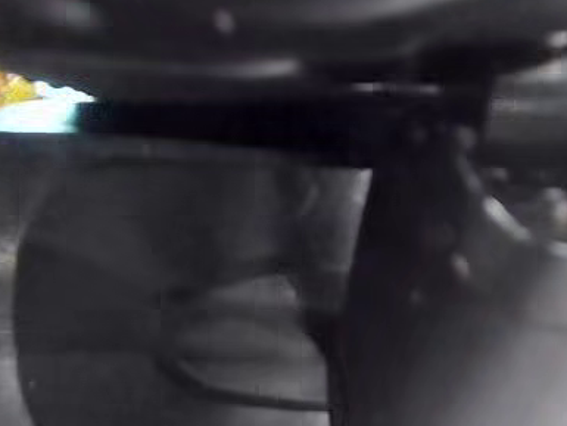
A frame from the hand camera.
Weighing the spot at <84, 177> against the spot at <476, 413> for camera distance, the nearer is the spot at <476, 413>.
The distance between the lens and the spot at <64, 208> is 9.6 centimetres.
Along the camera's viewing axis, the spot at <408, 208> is 6.3 centimetres out.
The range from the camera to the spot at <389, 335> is 6.6 centimetres.
